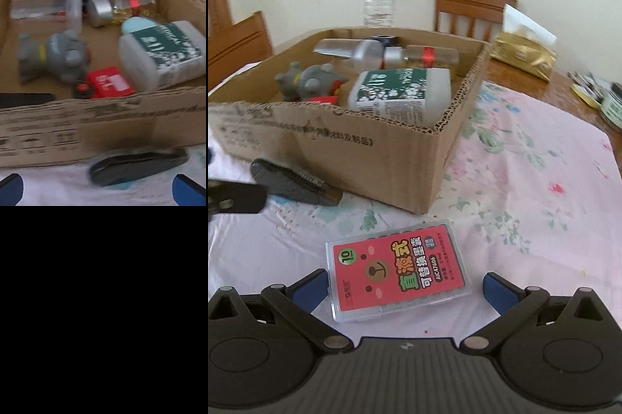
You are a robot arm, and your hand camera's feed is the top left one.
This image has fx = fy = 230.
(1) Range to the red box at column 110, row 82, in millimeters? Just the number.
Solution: 204
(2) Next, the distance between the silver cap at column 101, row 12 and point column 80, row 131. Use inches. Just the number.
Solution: 7.4
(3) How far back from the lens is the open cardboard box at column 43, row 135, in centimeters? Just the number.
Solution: 15.7
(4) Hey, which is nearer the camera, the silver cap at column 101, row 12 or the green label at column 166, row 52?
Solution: green label
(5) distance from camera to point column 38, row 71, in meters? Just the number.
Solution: 0.223
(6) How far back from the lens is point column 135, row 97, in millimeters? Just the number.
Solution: 144
